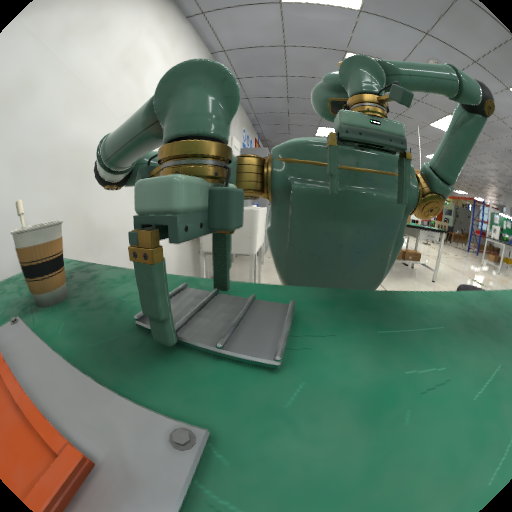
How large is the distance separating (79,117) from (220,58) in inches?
75.45

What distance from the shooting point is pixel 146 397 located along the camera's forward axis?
10.3cm

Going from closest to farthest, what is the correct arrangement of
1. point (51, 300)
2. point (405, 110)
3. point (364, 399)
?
point (364, 399), point (51, 300), point (405, 110)

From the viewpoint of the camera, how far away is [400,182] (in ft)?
0.837

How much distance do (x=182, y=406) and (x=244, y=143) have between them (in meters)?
3.772

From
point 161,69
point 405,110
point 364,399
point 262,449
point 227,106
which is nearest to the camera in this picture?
point 262,449

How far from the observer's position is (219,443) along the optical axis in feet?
0.260

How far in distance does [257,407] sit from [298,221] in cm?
39.3

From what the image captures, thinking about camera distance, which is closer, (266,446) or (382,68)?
(266,446)

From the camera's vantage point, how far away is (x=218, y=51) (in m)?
1.336

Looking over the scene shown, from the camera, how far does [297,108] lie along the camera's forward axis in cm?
279.3

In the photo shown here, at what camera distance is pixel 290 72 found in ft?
5.718

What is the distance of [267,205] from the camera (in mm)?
3346

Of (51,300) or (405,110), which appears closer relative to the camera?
(51,300)

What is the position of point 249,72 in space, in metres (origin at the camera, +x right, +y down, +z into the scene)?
(-0.079, -2.240, 1.789)

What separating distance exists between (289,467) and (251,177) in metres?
0.465

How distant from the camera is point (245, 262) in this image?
308.3 centimetres

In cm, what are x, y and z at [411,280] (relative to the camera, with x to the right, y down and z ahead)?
(227.2, 35.8, 237.6)

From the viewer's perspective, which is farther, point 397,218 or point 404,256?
point 404,256

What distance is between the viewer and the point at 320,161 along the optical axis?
38.6 cm

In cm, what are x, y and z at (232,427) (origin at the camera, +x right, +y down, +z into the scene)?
(-1.4, 10.2, 9.1)

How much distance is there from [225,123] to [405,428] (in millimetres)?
268

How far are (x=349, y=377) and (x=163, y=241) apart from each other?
1361 millimetres
